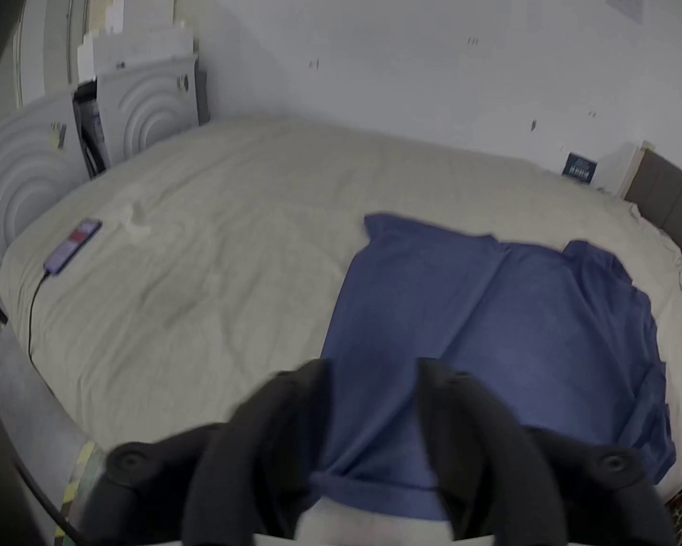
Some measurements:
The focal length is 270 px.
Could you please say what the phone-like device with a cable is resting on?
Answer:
It is resting on the pale, fabric-covered surface.
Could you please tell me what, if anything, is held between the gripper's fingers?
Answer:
Nothing; the fingers are open.
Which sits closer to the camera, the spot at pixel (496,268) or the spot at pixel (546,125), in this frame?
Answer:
spot at pixel (496,268)
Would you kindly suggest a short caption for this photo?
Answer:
Gripper above a blue cloth on a pale surface
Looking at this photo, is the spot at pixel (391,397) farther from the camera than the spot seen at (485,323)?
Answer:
no
